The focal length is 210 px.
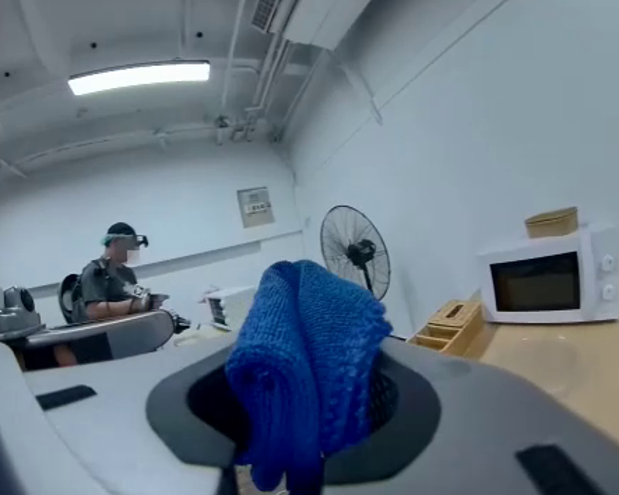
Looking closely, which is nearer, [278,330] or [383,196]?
[278,330]

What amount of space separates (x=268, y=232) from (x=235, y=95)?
2.000m

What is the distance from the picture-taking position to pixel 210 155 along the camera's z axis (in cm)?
283.3

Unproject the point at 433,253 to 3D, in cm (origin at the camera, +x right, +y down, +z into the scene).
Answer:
(97.6, 6.2, 155.7)

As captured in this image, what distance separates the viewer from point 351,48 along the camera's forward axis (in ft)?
5.404

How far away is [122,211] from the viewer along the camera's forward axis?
220.7 centimetres

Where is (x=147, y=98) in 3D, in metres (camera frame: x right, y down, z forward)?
(-1.999, -1.815, 1.828)

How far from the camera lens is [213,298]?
4.818ft

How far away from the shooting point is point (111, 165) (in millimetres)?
2139

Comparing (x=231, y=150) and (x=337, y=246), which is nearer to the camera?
(x=337, y=246)

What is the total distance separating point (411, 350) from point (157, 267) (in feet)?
10.112

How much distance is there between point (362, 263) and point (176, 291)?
235.4 centimetres

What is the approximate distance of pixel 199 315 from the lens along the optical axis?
2595mm

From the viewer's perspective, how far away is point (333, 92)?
6.800 feet

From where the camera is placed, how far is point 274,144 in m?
3.337

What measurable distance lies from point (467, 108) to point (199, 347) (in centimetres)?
172.9

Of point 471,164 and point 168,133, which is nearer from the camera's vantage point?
point 471,164
